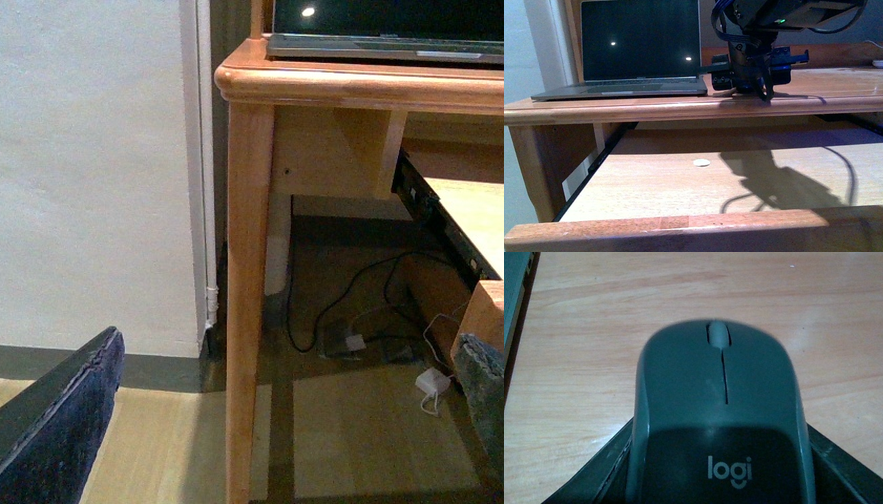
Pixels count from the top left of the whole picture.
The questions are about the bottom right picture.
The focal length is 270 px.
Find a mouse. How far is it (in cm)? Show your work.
Pixel: (721, 421)
Edge pixels: (634, 420), (804, 420)
Size in pixels = 804 - 634 = 170 px
Real size: about 5.1 cm
Depth = focal length * real size / size in pixels = 270 * 5.1 / 170 = 8.1 cm
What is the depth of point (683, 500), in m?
0.067
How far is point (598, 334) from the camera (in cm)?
15.4
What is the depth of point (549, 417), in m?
0.121
